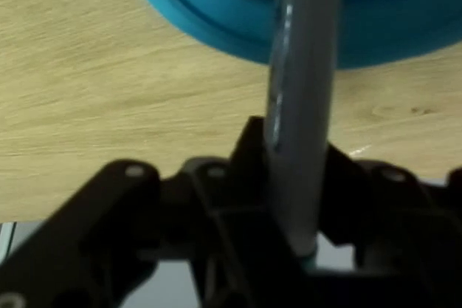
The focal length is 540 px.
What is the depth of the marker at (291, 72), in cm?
11.8
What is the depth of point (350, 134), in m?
0.324
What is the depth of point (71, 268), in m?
0.094
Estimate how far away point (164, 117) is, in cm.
32.7
